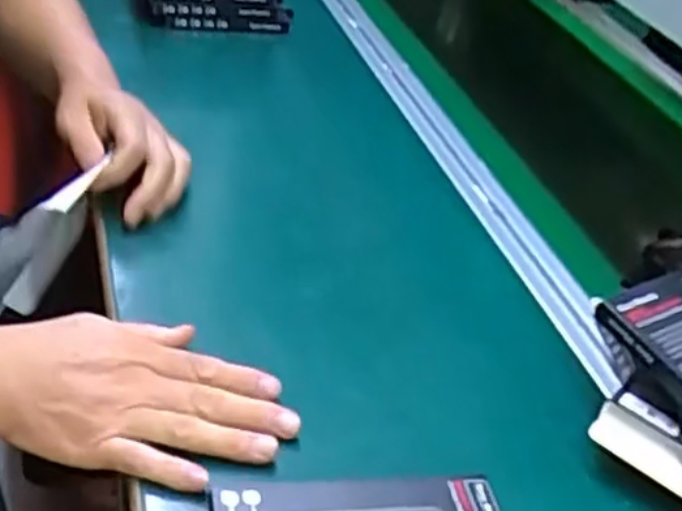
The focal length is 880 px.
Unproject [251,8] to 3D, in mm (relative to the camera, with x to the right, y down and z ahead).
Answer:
(-100, -265, 964)

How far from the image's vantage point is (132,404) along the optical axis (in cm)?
45.2

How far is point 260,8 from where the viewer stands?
966mm

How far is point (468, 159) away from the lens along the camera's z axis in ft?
2.60

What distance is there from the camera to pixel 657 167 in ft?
3.50

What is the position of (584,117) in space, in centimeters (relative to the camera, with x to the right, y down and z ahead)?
(29.8, -16.8, 115.1)

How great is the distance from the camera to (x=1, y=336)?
462 mm

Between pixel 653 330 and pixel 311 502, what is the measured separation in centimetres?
22.3

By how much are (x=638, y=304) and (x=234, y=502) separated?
0.26 m

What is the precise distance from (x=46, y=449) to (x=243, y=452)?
10.6cm

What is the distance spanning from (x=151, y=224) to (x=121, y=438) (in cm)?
20.7

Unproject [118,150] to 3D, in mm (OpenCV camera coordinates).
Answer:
(-162, -76, 627)

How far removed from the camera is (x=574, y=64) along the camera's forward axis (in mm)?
1090

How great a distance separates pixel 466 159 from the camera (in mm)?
799

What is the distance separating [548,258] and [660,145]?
362mm

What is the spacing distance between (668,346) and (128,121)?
1.239 ft

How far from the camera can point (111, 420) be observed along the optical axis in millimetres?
443

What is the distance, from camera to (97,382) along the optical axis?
0.45 m
